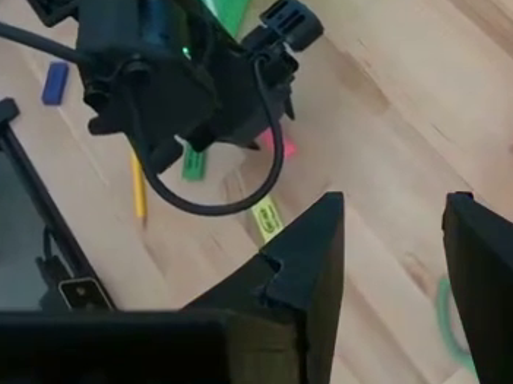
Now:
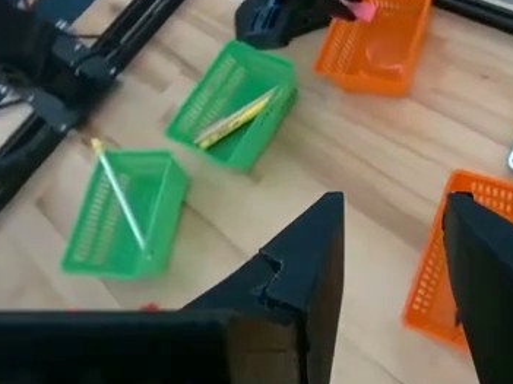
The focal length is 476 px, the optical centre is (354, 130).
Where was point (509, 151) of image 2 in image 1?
out of view
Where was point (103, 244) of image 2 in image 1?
out of view
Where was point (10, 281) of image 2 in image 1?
hidden
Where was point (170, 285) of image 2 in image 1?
hidden
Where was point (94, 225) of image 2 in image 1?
out of view
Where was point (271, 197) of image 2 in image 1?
out of view
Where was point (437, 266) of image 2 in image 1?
out of view
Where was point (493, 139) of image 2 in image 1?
out of view
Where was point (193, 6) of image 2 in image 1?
out of view
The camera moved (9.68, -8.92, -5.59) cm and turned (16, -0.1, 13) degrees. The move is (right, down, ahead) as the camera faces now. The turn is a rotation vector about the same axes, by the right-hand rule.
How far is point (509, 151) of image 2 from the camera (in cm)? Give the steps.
Same point in image 1: out of view, so can't triangulate
Depth ≈ 50.9 cm
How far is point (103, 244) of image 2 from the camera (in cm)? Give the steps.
Same point in image 1: out of view, so can't triangulate
Depth ≈ 58.2 cm
